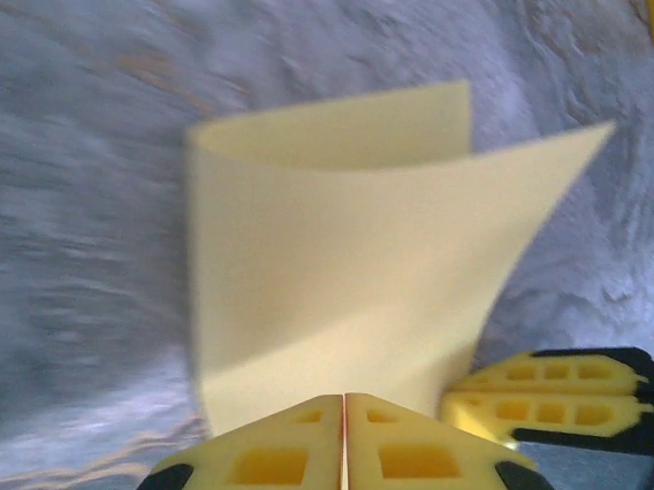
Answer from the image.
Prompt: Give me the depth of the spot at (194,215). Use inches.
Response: 3.9

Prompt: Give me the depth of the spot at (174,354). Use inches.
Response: 4.1

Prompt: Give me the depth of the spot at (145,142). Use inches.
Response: 3.5

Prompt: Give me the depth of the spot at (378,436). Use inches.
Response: 2.8

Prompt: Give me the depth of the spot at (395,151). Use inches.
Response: 4.9

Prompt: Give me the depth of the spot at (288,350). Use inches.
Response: 4.7

